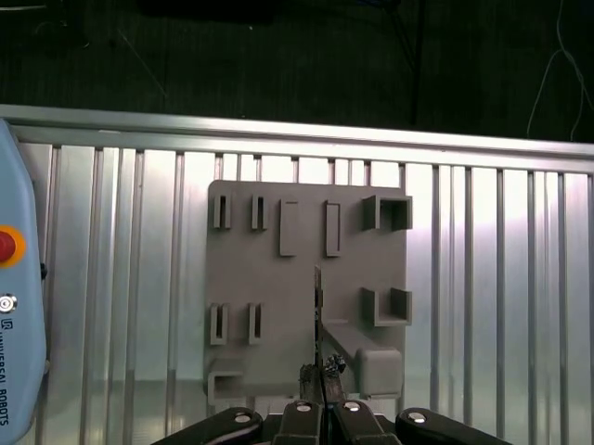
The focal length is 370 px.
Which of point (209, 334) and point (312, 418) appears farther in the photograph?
point (209, 334)

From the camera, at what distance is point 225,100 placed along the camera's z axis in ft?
3.789

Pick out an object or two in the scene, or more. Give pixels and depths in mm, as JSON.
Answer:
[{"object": "grey fixture", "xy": [279, 307], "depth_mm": 372}]

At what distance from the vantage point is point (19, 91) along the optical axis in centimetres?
108.7

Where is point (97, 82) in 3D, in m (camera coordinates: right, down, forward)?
(-0.611, -0.440, 1.114)

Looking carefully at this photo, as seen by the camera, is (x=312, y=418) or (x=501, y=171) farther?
(x=501, y=171)

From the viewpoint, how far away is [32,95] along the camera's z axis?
109.1 cm

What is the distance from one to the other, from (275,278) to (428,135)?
23.0 cm

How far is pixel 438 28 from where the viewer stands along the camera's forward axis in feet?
4.196

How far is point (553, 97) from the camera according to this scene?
1326mm

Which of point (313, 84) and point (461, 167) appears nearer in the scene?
point (461, 167)

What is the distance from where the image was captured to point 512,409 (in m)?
0.406

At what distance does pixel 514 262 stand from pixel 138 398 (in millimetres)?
426

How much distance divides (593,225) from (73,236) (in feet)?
1.880

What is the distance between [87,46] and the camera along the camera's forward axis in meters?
1.114

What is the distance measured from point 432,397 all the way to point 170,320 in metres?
0.289

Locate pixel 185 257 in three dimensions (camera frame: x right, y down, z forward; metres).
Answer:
(-0.112, 0.031, 0.367)

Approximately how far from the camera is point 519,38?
4.346 ft
